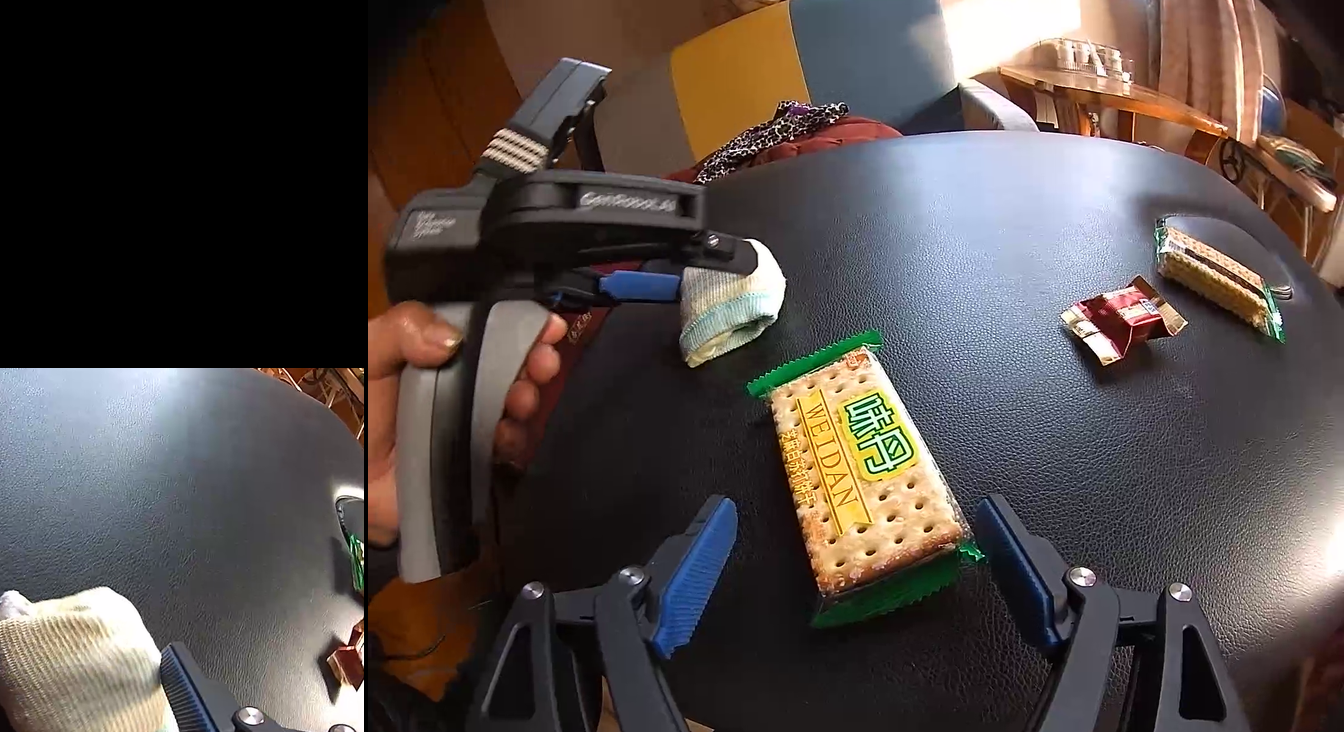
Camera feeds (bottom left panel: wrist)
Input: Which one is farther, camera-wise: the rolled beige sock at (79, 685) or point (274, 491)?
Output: Point (274, 491).
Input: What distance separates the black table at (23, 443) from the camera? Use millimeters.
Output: Roughly 182 millimeters.
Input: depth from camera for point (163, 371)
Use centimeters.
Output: Roughly 30.6 centimeters.
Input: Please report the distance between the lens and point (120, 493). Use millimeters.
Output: Roughly 200 millimeters.
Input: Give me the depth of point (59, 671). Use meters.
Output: Roughly 0.105 meters.
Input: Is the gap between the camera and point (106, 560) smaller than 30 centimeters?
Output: Yes.
